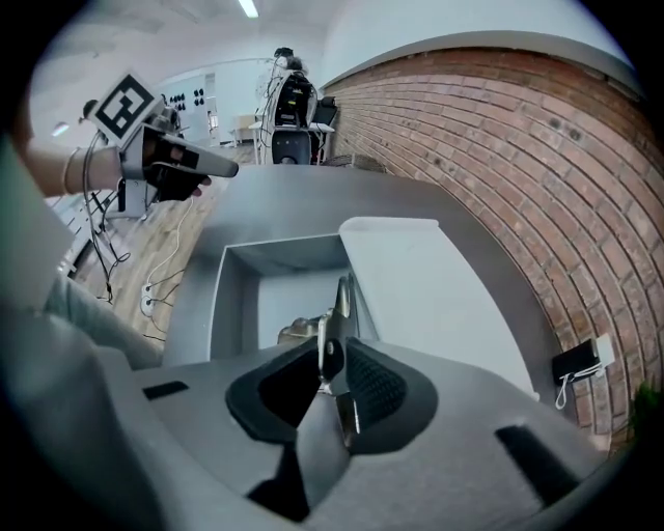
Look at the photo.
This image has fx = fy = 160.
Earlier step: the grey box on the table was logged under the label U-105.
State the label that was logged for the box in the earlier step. The box was logged under the label U-105.
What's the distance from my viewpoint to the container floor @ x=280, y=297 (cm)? 16.9
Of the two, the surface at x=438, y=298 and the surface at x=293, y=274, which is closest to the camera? surface at x=438, y=298
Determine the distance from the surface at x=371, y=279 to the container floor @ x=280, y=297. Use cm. 10.5
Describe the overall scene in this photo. A gripper reaches over a grey table, holding a shiny metallic object above an open grey box with a white flap or lid beside it. A person on the left holds another gripper-like device with a square marker on it. A brick wall runs along the right, and equipment stands in the background on a wooden floor.
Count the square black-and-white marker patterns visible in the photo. There is one square black-and-white marker.
